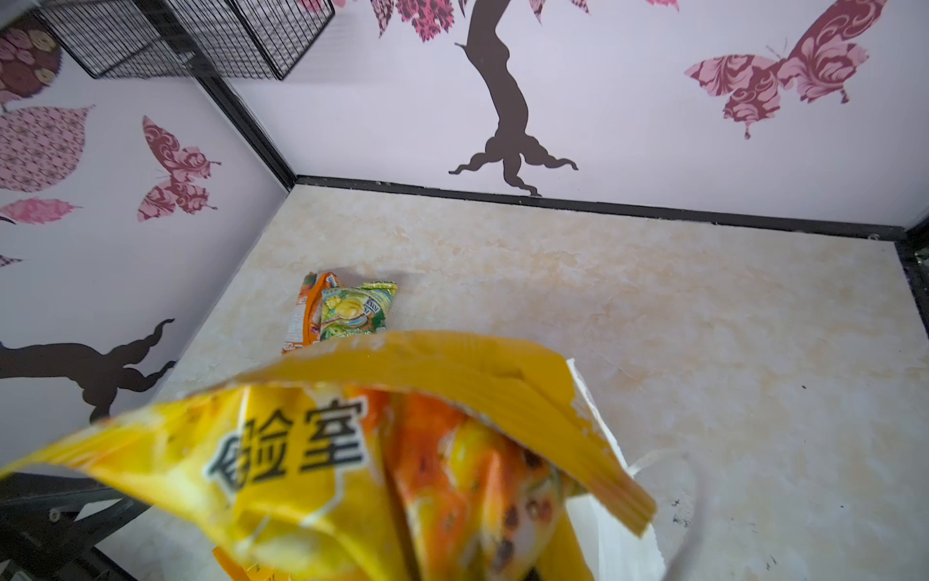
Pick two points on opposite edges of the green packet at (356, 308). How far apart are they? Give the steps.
Real size ≈ 11.4 cm
Endpoints: (321, 314), (390, 304)
Size in pixels = √((390 - 321)² + (314 - 304)²) = 70 px
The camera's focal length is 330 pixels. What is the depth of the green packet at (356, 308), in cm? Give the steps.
Distance = focal length × real size / size in pixels = 330 × 11.4 / 70 = 53.7 cm
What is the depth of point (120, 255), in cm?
58.2
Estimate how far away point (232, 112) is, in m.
0.706
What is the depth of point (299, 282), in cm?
66.4
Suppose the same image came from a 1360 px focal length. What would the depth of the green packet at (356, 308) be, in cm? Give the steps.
Distance = focal length × real size / size in pixels = 1360 × 11.4 / 70 = 221.5 cm
